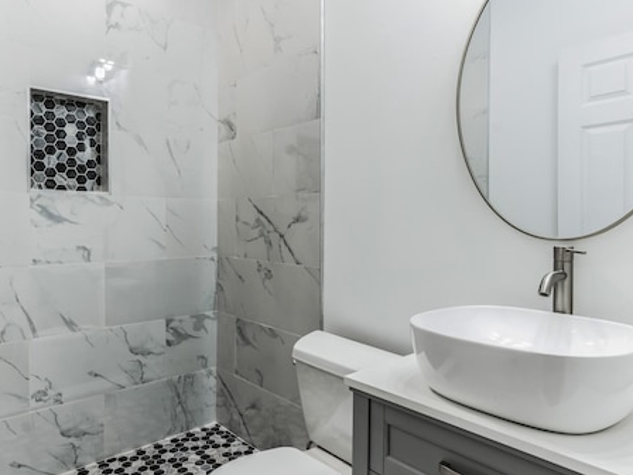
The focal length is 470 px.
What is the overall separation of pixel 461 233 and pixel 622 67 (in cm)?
57

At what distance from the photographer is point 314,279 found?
196 centimetres

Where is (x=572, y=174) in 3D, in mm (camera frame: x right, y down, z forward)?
(636, -157, 1227)

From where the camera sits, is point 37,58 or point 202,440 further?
point 202,440

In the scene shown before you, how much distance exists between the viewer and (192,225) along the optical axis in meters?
2.40

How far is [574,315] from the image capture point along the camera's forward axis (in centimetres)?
117

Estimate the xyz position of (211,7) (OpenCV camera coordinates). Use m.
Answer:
(-0.55, -1.19, 2.42)

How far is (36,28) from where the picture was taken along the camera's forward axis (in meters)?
1.86

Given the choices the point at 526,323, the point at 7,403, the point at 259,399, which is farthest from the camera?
the point at 259,399

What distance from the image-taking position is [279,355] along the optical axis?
2.14 metres

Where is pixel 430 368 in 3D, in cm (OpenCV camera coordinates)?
(24, 28, 103)

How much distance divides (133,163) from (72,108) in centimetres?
34

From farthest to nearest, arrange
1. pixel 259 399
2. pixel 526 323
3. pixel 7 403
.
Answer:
pixel 259 399
pixel 7 403
pixel 526 323

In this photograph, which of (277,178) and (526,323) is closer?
(526,323)

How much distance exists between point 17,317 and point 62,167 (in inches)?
25.8

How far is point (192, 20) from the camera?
7.72 ft

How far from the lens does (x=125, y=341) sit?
2174 millimetres

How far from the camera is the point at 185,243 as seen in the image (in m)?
2.37

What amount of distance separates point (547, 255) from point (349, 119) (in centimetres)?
86

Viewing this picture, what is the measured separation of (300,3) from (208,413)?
2055 millimetres

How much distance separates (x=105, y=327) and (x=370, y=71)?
158cm

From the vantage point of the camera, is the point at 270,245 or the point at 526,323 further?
the point at 270,245

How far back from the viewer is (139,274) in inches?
87.0
